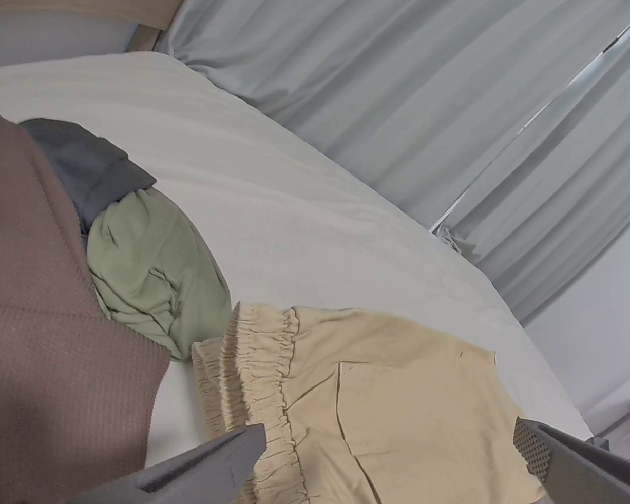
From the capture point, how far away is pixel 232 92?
0.931 meters

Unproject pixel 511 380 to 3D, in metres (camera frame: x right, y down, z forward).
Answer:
(0.416, 0.274, 0.426)

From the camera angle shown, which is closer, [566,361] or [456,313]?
[456,313]

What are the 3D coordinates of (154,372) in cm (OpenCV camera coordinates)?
(-9.5, 6.4, 13.7)

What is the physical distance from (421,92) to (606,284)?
188.2cm

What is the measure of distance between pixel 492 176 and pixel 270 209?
1.202 metres

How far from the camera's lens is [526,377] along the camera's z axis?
1.654 feet

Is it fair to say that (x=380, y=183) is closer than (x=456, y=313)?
No

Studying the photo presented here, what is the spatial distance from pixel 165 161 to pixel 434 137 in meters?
1.060

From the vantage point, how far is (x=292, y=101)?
98.9 centimetres

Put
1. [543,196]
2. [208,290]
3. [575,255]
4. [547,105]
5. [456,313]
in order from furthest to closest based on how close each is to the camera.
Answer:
[575,255] > [543,196] > [547,105] > [456,313] > [208,290]

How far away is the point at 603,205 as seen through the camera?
3.549 ft

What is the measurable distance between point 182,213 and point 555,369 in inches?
89.80

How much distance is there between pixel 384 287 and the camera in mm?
424

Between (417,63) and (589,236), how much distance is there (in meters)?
1.619

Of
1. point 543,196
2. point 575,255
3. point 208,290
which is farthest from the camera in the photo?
point 575,255

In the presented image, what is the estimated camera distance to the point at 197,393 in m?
0.159

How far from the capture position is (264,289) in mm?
268

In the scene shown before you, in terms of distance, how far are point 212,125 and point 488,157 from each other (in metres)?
1.148

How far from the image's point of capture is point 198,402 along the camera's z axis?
0.498ft

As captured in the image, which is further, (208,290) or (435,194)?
(435,194)

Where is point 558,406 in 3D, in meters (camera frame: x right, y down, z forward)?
(0.709, 0.451, 0.487)

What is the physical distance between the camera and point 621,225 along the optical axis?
3.730 feet
